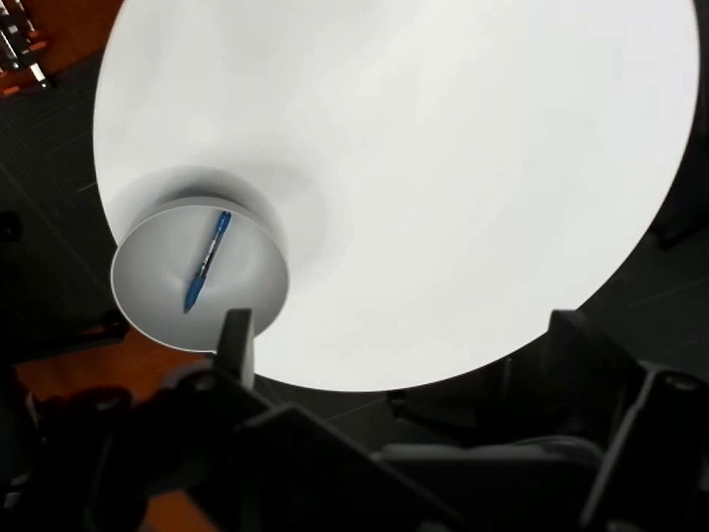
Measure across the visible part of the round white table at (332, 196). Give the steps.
Actual size: about 60.5 cm
Edge pixels: (100, 196), (666, 196)
Size in the image = 666 - 100 = 566 px
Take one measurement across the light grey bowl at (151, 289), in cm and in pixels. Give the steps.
Actual size: about 16.8 cm
Edge pixels: (118, 306), (277, 242)
Size in the image = sqrt((277 - 118)^2 + (306 - 242)^2) = 171 px
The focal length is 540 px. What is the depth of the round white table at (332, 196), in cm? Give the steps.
Distance = focal length * actual size / size in the image = 540 * 60.5 / 566 = 57.7 cm
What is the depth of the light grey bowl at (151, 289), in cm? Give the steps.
Distance = focal length * actual size / size in the image = 540 * 16.8 / 171 = 53.1 cm
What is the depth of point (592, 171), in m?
0.573
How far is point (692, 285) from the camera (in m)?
1.598
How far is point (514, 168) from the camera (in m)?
0.563
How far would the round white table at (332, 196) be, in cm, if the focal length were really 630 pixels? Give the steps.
Distance = focal length * actual size / size in the image = 630 * 60.5 / 566 = 67.3 cm
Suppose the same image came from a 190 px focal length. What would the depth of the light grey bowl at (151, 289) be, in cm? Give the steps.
Distance = focal length * actual size / size in the image = 190 * 16.8 / 171 = 18.7 cm
